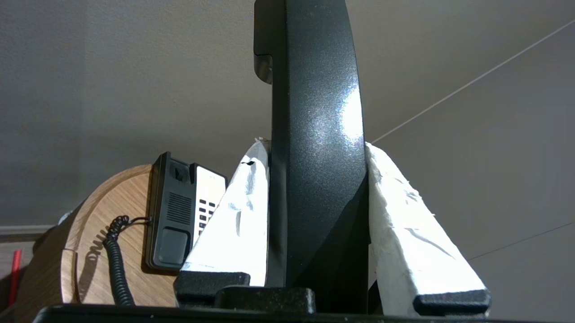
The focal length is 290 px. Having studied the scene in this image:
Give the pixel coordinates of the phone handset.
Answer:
(315, 134)

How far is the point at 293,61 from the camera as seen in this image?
10.9 centimetres

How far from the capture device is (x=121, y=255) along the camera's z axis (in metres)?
0.427

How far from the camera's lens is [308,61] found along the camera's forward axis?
11.1cm
